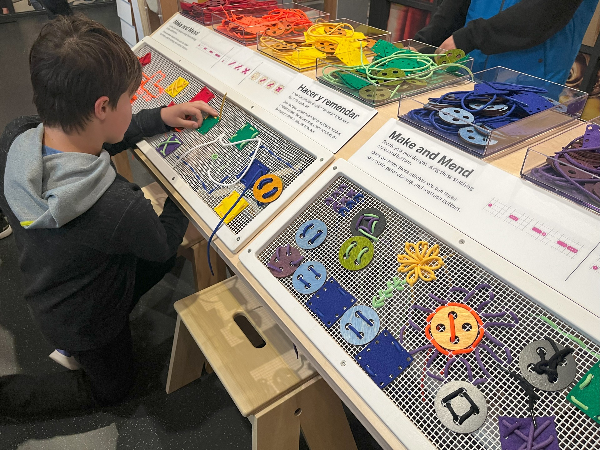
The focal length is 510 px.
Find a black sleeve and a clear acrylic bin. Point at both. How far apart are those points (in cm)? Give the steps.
Black sleeve: pixel (149, 231), depth ~ 98.4 cm
Clear acrylic bin: pixel (507, 131), depth ~ 89.4 cm
Gap across the image ~ 67.8 cm
Depth gap = 98.4 - 89.4 = 9.0 cm
Straight-line distance = sqrt(gap across the image**2 + depth gap**2) = sqrt(67.8**2 + 9.0**2) = 68.4 cm
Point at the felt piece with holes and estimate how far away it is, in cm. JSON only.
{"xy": [383, 359], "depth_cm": 74.6}
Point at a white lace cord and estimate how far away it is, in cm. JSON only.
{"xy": [247, 167], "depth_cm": 105.6}
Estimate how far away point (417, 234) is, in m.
0.837
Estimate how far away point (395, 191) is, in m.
0.894
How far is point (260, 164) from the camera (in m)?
1.053
